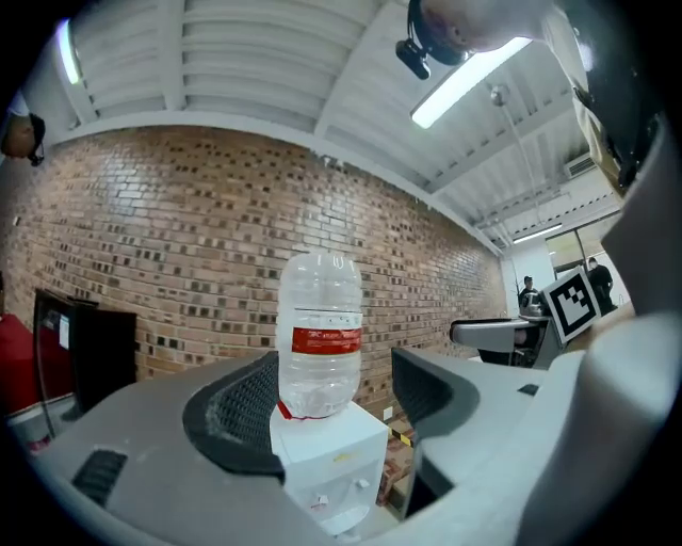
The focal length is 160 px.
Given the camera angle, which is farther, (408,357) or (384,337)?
(384,337)

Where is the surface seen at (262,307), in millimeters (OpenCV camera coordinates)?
(-398, 192, 786)

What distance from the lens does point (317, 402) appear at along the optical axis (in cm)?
31.6

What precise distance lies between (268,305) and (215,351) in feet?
1.177

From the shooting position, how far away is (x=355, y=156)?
4.607 feet

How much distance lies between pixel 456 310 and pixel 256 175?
2334mm

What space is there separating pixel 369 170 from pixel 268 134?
98.1cm

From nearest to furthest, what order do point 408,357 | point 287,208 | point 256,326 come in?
point 408,357 < point 256,326 < point 287,208

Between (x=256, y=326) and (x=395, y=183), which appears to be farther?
(x=395, y=183)

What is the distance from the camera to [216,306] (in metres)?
0.683

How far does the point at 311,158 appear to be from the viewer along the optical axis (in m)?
1.151

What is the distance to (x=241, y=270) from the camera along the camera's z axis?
0.776m

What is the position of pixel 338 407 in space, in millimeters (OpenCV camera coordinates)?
(-1, 348, 337)

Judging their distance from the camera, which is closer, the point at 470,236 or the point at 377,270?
the point at 377,270

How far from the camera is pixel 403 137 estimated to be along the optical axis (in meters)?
1.368

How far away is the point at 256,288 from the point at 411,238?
1394 millimetres

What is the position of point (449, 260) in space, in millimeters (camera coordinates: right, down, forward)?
(1353, -126, 1748)

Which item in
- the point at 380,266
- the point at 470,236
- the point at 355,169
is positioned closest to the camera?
the point at 380,266

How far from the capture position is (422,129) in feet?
4.080

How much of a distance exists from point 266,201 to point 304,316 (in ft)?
2.839

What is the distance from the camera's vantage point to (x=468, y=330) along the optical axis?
0.152 metres

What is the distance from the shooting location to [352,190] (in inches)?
49.46

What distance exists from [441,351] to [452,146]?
227.1cm
